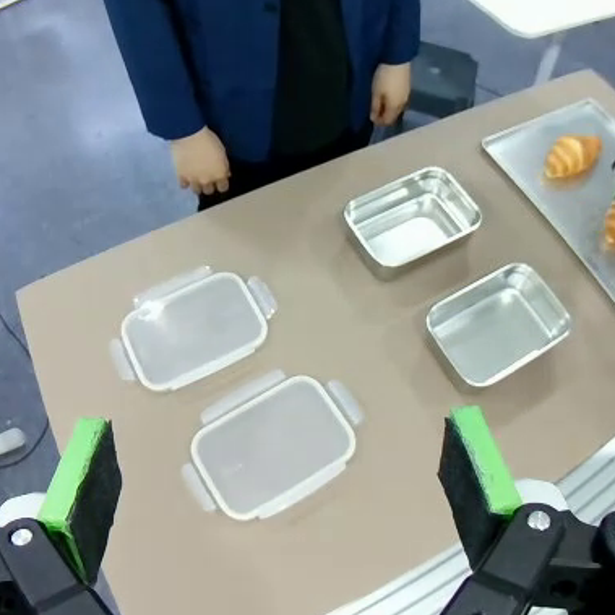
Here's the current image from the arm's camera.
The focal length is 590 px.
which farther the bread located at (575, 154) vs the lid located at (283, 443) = The bread
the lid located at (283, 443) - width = 8 inches
